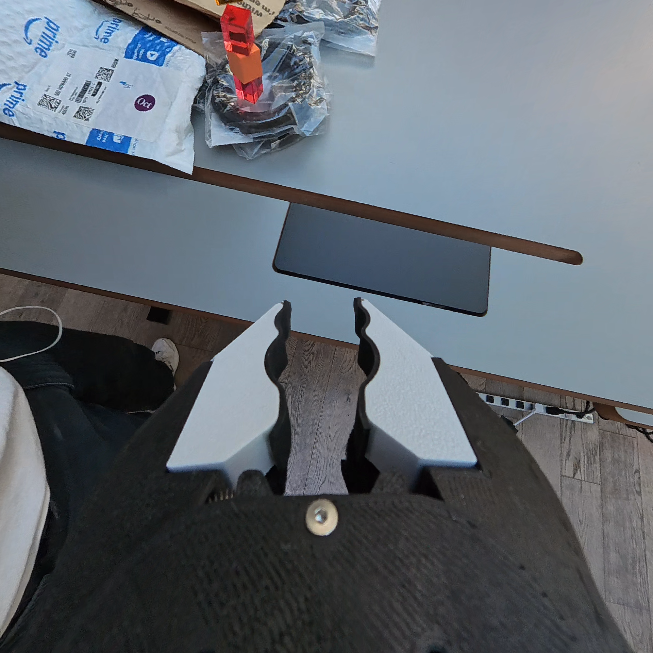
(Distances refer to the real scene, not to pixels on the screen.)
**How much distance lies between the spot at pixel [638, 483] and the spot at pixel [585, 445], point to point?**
9.4 in.

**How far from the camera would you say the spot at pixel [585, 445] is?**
44.8 in.

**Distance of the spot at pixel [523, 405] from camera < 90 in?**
Yes.

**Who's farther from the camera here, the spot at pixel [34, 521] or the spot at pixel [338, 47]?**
The spot at pixel [338, 47].

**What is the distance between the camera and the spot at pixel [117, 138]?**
12.3 in.

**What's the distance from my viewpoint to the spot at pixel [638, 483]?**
43.8 in.

